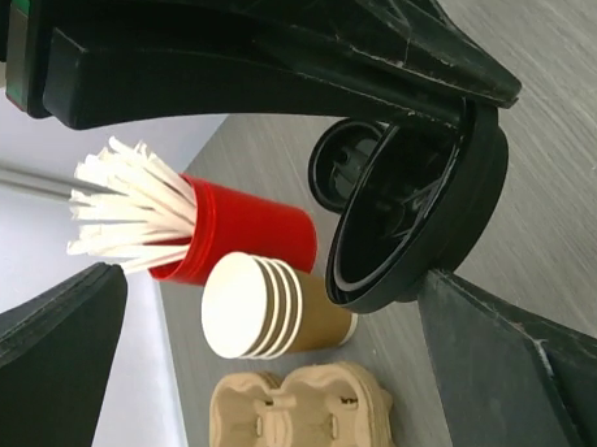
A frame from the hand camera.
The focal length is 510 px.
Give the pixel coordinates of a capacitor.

I can't tell, because I don't see any capacitor.

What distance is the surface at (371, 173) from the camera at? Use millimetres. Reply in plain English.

Roughly 214 millimeters.

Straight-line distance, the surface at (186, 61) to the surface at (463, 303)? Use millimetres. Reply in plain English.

~85 millimeters

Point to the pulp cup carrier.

(302, 435)

